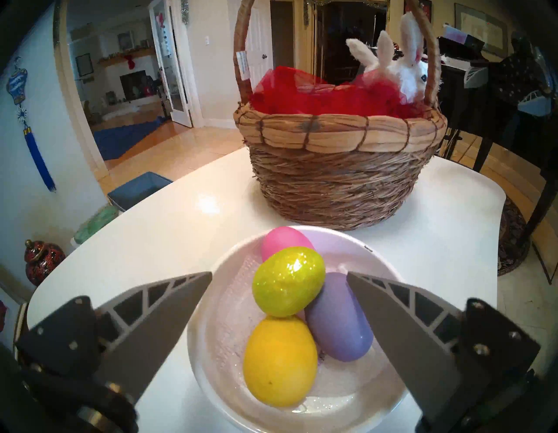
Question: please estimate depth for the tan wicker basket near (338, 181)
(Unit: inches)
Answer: 7.4 inches

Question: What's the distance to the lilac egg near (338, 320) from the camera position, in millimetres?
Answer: 112 millimetres

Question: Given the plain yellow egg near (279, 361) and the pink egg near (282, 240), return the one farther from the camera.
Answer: The pink egg

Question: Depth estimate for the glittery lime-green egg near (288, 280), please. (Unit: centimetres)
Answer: 10.8 centimetres

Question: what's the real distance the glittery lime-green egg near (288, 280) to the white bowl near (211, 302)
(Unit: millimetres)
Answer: 68 millimetres

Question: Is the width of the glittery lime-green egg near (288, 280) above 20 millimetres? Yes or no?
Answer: Yes

